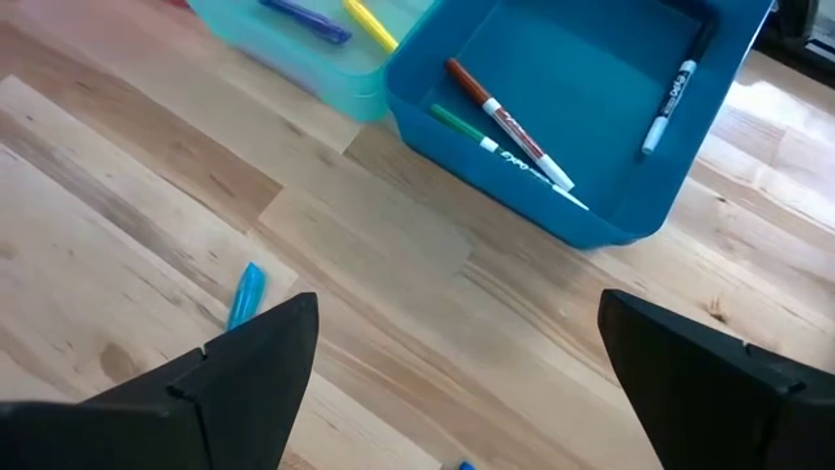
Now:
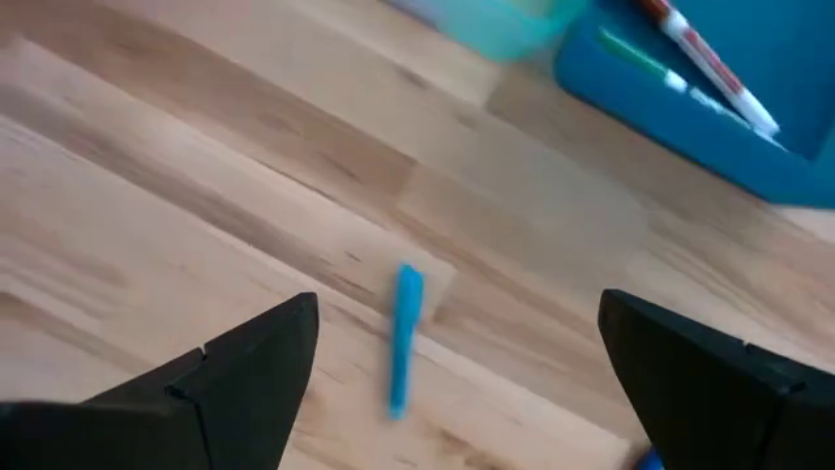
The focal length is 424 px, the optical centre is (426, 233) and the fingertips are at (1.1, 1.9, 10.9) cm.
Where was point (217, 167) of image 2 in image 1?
[125, 176]
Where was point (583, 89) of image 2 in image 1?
[421, 146]
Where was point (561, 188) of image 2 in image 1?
[397, 218]
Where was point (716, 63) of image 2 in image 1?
[522, 134]
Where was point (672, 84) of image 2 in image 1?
[485, 144]
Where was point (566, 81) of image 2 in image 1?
[409, 140]
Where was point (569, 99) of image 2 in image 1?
[410, 153]
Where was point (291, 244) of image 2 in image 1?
[166, 241]
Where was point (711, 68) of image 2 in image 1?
[518, 137]
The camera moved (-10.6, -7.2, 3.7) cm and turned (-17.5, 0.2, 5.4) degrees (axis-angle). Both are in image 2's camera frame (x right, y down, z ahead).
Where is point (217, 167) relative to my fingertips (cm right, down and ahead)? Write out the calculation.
In image 1: (125, 176)
Lens distortion: small
With the camera's turn undone = (125, 176) rotated by (17.5, -0.2, -5.4) degrees = (87, 67)
Disparity in x = 87 - 217 = -130 px
Pixels from centre = 87 - 426 = -339 px
Depth = (focal length * move right - pixels from centre * move ahead) / disparity = (424 * (-10.6) - (-339) * 3.7) / (-130) = (-4494.4 - (-1254.3)) / (-130) = -3240.1 / (-130) = 24.9 cm
Right of the camera = (x - centre x) * depth / focal length = (217 - 426) * 24.9 / 424 = -12.3 cm
Down from the camera = (y - centre y) * depth / focal length = (167 - 233) * 24.9 / 424 = -3.9 cm
Offset = (right, down, depth) - fingertips = (-12.3, -3.9, 24.9) - (1.1, 1.9, 10.9) = (-13.4, -5.8, 14.0) cm
If I closed now, would that point be between the fingertips? no
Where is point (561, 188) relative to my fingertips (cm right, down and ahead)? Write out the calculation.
In image 1: (397, 218)
Lens distortion: small
With the camera's turn undone = (397, 218) rotated by (17.5, -0.2, -5.4) degrees = (386, 86)
Disparity in x = 386 - 561 = -175 px
Pixels from centre = 386 - 426 = -40 px
Depth = (focal length * move right - pixels from centre * move ahead) / disparity = (424 * (-10.6) - (-40) * 3.7) / (-175) = (-4494.4 - (-148)) / (-175) = -4346.4 / (-175) = 24.8 cm
Right of the camera = (x - centre x) * depth / focal length = (561 - 426) * 24.8 / 424 = 7.9 cm
Down from the camera = (y - centre y) * depth / focal length = (188 - 233) * 24.8 / 424 = -2.6 cm
Offset = (right, down, depth) - fingertips = (7.9, -2.6, 24.8) - (1.1, 1.9, 10.9) = (6.8, -4.5, 13.9) cm
If I closed now, would that point be between the fingertips? no
